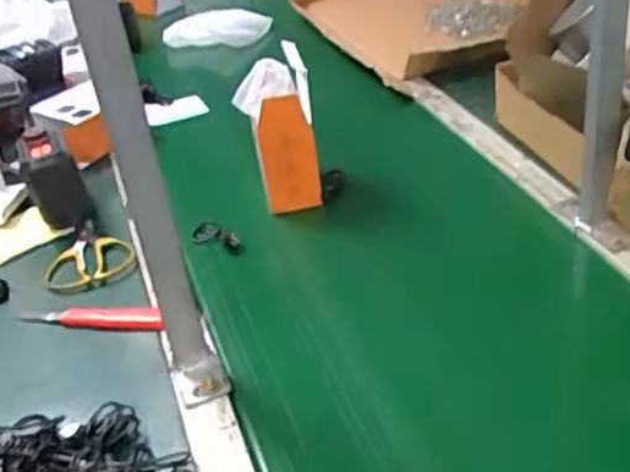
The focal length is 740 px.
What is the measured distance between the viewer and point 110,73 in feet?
1.79

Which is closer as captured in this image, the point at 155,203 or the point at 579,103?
the point at 155,203

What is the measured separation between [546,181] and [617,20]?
0.837ft

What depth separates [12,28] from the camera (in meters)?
1.53

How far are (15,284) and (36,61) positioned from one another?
1.667 ft

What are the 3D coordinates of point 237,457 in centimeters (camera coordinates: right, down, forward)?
(-5.7, 17.3, 61.0)

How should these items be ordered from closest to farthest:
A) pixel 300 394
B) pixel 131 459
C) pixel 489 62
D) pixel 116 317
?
pixel 131 459
pixel 116 317
pixel 300 394
pixel 489 62

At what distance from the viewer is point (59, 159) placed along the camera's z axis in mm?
836

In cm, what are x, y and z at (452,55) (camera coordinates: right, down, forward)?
(21.5, -28.4, 113.0)

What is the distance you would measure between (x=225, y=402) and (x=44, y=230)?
38.6 cm

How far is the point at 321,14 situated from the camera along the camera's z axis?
1501 mm

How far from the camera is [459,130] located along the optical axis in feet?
3.39

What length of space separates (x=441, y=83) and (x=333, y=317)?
1.631 ft

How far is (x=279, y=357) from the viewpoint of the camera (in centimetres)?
83.9

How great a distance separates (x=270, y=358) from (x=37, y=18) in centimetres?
99.5

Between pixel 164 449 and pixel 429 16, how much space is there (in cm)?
96.6

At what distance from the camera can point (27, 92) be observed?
1168mm

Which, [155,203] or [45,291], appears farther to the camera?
[45,291]

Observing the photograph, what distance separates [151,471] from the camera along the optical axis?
1.933 feet

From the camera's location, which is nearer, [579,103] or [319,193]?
[579,103]

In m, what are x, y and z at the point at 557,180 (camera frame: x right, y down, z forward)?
(0.294, -0.067, 0.862)

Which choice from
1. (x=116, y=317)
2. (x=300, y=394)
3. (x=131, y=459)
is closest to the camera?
(x=131, y=459)

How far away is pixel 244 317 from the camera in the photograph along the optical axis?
0.85m
